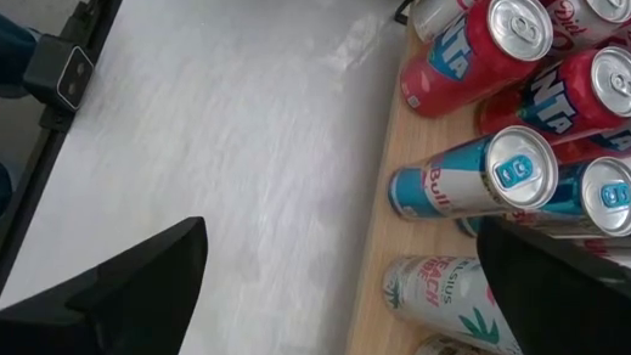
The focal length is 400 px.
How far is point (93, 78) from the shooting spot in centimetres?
34.1

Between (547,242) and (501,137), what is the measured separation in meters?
0.161

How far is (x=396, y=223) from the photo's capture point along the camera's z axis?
1.161 feet

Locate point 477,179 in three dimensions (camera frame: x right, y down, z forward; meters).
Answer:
(0.099, 0.001, 0.243)

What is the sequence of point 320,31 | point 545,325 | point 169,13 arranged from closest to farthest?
point 545,325 → point 169,13 → point 320,31

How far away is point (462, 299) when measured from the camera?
0.242m

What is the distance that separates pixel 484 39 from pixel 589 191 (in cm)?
11.9

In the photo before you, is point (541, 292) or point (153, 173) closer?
point (541, 292)

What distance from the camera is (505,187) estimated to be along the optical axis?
0.235 m

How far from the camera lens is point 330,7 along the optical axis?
1.381 feet

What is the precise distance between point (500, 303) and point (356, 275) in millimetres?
285

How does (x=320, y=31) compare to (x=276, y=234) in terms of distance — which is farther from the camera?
(x=320, y=31)

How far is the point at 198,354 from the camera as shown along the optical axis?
328 millimetres

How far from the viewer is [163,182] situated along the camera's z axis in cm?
34.4

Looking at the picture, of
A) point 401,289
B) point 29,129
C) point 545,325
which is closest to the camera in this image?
point 545,325

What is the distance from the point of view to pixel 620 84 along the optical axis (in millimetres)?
289

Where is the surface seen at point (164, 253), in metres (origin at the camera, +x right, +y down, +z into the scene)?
(-0.031, 0.016, 0.080)

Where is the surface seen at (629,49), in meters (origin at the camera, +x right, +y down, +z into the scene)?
(0.259, -0.106, 0.329)

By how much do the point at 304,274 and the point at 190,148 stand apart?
0.156 m

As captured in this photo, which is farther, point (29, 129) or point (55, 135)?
point (29, 129)

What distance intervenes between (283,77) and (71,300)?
35.4 centimetres

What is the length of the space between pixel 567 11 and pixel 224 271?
34.7 cm

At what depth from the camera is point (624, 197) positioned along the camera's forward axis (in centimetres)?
25.7
